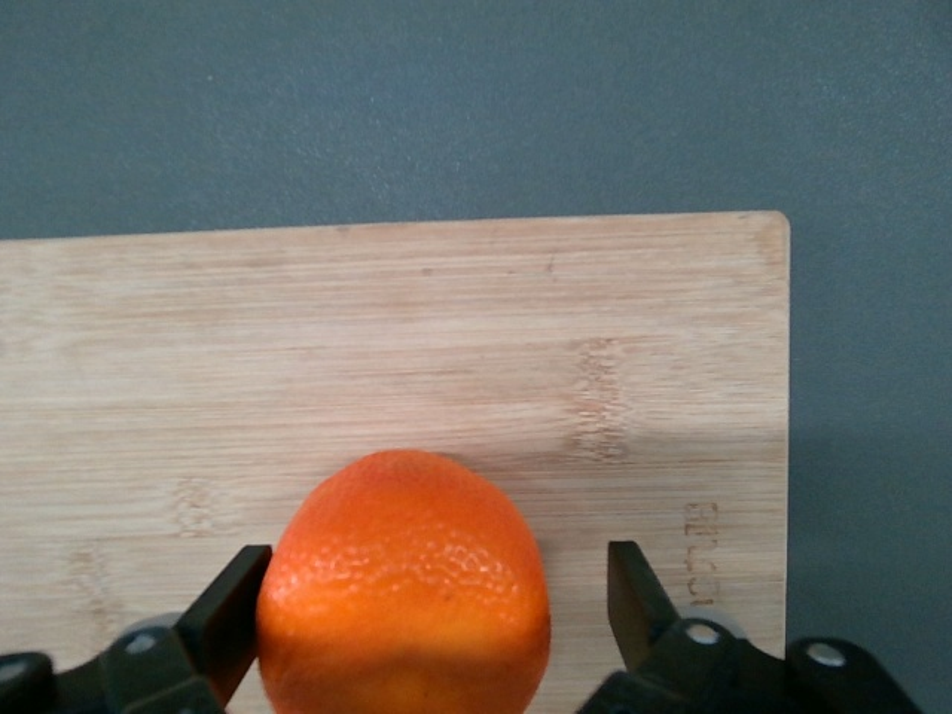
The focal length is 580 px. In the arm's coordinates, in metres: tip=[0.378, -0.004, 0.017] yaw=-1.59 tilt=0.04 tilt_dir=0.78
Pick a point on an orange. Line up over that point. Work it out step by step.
Orange: pixel (400, 588)
Spot straight below the gripper: (444, 581)
Error right in the image ≈ -0.004 m
Error up in the image ≈ 0.020 m
Image right, in the arm's axes = (cos(yaw), sin(yaw)) = (cos(-1.59), sin(-1.59)) = (-0.019, -1.000)
Image up, in the arm's axes = (-sin(yaw), cos(yaw)) = (1.000, -0.019)
Move = error right × image right + error up × image up = -0.004 × (-0.019, -1.000) + 0.020 × (1.000, -0.019) = (0.020, 0.004) m
Target = tip + move = (0.378, -0.004) + (0.020, 0.004) = (0.398, 0.000) m
Distance to move = √(0.020² + 0.004²) = 0.02040 m
Lined up before moving (within 0.02 m)? 0.02040 ≥ 0.02, so no
